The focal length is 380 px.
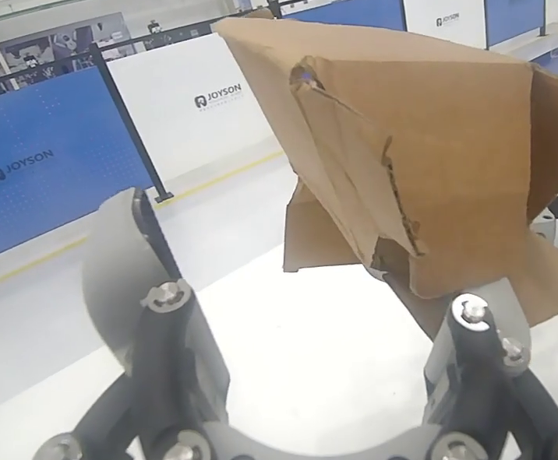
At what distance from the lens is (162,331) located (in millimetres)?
87

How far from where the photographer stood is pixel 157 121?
2975mm

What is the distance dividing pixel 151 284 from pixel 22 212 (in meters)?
3.176

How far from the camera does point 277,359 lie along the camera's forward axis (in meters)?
0.469

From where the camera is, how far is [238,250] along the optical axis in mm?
2179

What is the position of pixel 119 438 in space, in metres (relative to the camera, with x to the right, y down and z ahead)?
(-0.034, 0.044, 0.083)

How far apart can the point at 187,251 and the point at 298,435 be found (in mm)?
2037

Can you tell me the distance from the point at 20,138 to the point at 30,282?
96.1 centimetres

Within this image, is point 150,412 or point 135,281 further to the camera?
point 135,281

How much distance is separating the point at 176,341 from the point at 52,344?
7.123ft

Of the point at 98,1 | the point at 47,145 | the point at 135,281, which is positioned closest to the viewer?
the point at 135,281

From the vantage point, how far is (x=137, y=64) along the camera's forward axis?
279.2 centimetres

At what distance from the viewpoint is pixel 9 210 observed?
2.708m

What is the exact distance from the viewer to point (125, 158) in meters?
2.941

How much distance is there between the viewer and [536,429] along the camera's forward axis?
0.231ft

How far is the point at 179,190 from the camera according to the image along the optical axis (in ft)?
10.633

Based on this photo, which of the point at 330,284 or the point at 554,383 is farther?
the point at 330,284

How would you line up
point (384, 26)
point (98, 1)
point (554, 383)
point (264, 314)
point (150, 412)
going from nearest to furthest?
point (150, 412) → point (554, 383) → point (264, 314) → point (384, 26) → point (98, 1)

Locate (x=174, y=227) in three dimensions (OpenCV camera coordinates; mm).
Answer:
(-709, -18, 2660)

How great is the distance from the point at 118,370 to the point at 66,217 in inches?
107.26

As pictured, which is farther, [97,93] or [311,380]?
[97,93]

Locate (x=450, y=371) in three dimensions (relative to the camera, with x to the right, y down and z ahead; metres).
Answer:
(0.040, 0.034, 0.085)

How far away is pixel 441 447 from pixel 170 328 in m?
0.060
